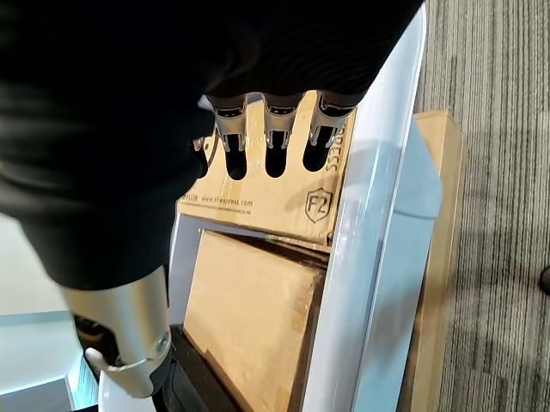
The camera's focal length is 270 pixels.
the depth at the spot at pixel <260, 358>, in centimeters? 29.6 centimeters
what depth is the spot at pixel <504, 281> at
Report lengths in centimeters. 49.9 centimeters
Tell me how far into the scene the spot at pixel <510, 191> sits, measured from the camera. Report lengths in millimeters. 511 millimeters
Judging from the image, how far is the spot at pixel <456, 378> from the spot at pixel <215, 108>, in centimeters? 66.2 centimeters
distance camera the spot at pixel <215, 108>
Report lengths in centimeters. 12.3 centimeters
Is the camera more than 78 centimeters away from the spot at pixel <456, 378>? No
